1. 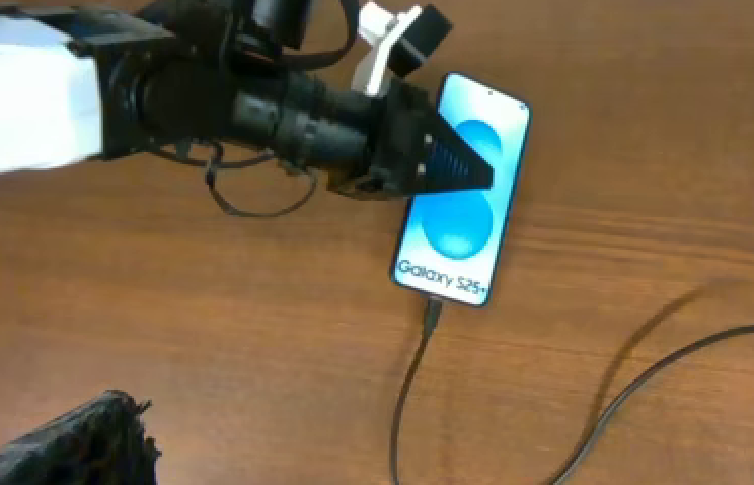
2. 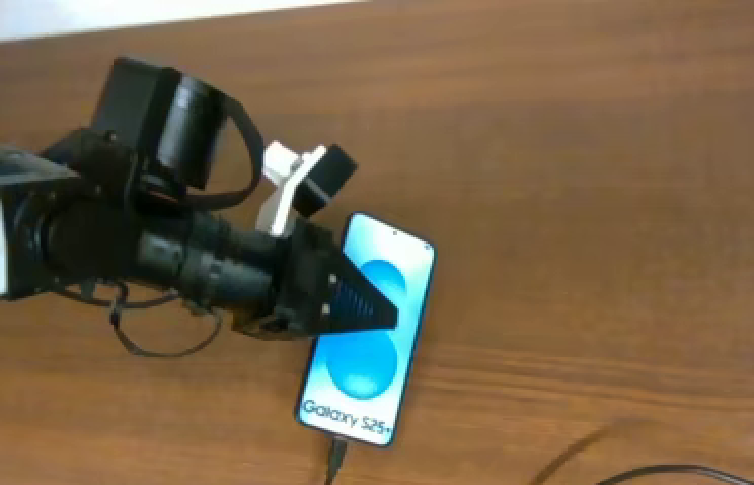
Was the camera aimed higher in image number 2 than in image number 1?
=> Yes.
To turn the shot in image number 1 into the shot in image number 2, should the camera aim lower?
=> No.
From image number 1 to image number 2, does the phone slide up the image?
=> No.
